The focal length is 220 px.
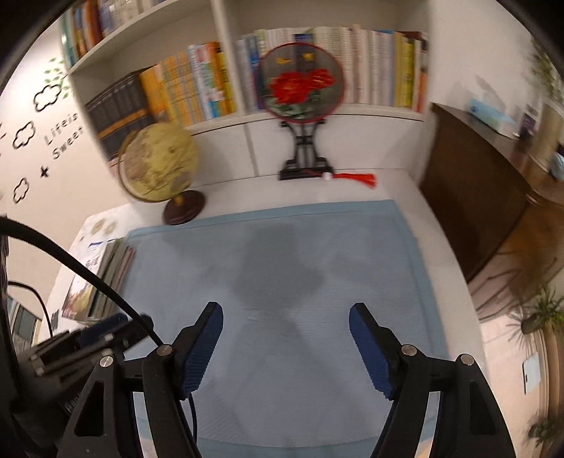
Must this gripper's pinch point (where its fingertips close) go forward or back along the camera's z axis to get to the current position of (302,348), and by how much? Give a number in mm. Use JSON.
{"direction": "forward", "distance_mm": 172}

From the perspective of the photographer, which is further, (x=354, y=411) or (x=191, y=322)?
(x=191, y=322)

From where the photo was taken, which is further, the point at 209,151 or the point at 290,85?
the point at 209,151

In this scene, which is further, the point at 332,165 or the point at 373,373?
the point at 332,165

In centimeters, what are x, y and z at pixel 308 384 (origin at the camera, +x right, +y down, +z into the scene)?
(3.5, 19.5, 26.7)

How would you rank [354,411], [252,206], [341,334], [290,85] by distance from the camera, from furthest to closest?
1. [252,206]
2. [290,85]
3. [341,334]
4. [354,411]

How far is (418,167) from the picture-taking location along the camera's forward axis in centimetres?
55.6

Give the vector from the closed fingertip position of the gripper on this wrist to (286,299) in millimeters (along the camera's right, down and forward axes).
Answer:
(3, 48, 224)

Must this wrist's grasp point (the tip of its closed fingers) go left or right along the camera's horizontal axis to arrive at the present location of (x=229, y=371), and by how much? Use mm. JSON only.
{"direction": "left", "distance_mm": 85}

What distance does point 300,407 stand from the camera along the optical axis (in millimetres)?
246

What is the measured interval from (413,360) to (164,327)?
0.400 metres

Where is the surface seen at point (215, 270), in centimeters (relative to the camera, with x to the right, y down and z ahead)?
(-13.3, 4.1, 40.6)

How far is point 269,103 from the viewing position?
42.0 centimetres

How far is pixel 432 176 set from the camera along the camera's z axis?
0.513 metres

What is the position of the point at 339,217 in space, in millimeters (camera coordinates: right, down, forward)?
(119, -67, 452)

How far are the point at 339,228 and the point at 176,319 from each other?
364mm

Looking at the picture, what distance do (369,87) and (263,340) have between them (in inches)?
24.82

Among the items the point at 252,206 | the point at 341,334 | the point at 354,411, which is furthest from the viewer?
the point at 252,206

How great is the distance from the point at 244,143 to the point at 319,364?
53.2 cm

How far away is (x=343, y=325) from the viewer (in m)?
0.315

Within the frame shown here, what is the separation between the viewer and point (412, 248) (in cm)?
38.3

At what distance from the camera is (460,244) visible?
15.91 inches

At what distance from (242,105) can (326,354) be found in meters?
0.552

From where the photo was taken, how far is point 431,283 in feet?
1.085

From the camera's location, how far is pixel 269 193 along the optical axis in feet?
1.795

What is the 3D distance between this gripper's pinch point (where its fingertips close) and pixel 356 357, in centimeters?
22.3

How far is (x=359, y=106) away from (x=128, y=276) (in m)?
0.710
